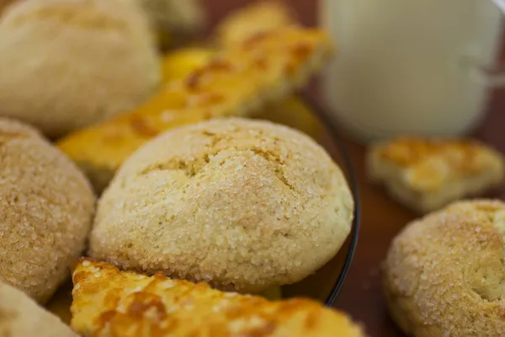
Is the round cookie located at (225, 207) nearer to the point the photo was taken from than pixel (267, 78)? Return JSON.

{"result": true}

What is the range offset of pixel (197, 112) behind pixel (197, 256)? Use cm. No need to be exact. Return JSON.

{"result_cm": 6}

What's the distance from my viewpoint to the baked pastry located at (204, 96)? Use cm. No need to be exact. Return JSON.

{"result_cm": 30}

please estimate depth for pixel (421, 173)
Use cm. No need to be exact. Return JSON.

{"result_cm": 32}

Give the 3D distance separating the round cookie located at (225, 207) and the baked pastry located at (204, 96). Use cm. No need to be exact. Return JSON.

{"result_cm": 8}

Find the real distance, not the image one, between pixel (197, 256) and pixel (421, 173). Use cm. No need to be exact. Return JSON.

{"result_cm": 11}

